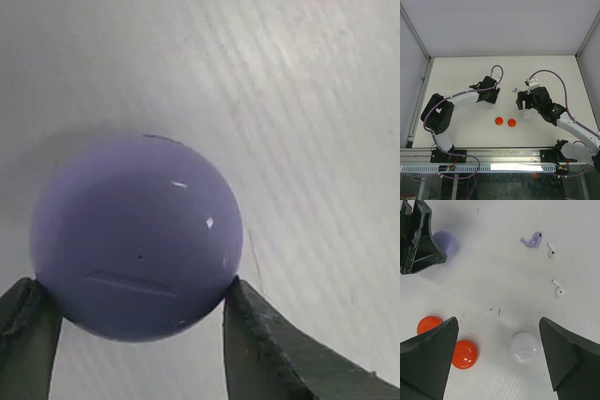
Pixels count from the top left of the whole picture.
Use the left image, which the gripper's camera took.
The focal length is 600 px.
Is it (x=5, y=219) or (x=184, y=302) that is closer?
(x=184, y=302)

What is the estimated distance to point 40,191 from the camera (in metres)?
0.164

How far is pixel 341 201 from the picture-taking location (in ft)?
0.577

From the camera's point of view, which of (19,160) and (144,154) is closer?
(144,154)

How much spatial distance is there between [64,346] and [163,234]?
0.228ft

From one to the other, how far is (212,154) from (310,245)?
4.0cm

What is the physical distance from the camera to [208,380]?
18.4 centimetres

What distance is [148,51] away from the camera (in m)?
0.159

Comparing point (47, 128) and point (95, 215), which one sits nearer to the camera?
point (95, 215)

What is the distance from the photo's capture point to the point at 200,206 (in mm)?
127

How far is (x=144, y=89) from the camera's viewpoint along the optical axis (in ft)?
0.530

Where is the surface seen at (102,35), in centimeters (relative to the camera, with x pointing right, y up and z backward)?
(-2.6, 4.3, -15.7)

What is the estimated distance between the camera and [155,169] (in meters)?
0.125

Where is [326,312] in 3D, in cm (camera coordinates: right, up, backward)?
(3.8, -3.4, -18.4)

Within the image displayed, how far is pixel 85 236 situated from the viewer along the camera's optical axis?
125 millimetres

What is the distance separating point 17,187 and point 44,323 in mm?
52

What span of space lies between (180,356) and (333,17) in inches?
4.18
